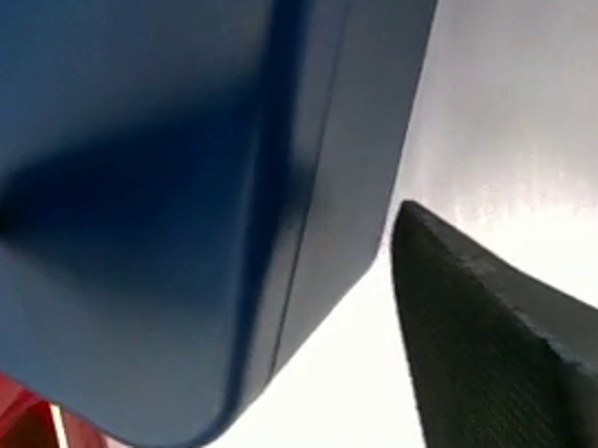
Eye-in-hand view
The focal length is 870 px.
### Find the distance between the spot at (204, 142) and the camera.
The distance from the camera to the spot at (204, 142) is 4.7 in.

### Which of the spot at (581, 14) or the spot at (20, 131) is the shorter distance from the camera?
Checking the spot at (581, 14) against the spot at (20, 131), the one with less depth is the spot at (20, 131).

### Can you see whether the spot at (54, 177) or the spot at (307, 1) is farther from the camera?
Between the spot at (54, 177) and the spot at (307, 1), the more distant from the lens is the spot at (54, 177).

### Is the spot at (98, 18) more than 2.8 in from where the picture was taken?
yes

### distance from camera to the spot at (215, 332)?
The distance from the camera to the spot at (215, 332) is 5.2 in.

